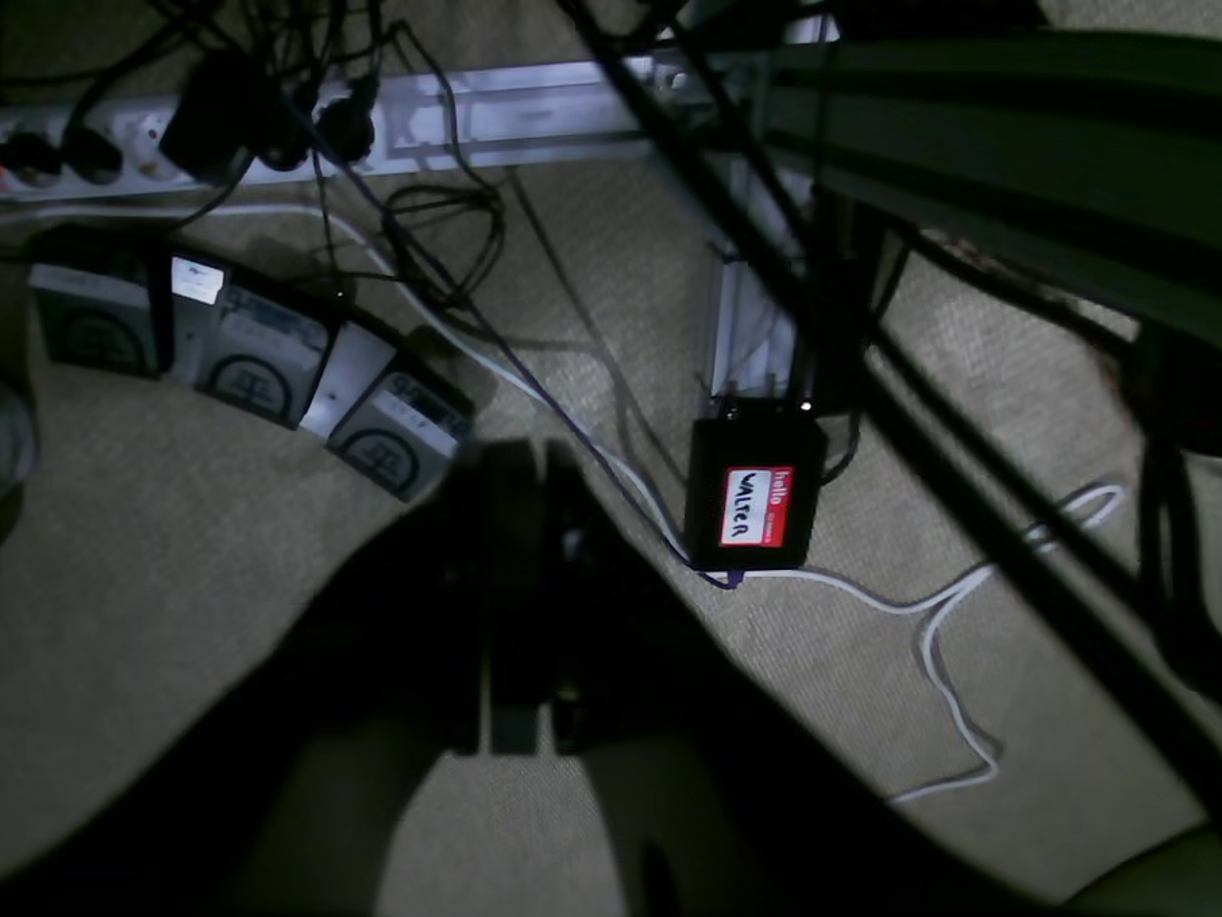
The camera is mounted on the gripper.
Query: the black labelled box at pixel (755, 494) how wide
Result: roughly 10.3 centimetres
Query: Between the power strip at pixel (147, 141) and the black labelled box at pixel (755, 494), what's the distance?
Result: roughly 50.0 centimetres
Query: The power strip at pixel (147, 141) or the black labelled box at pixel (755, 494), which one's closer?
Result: the power strip
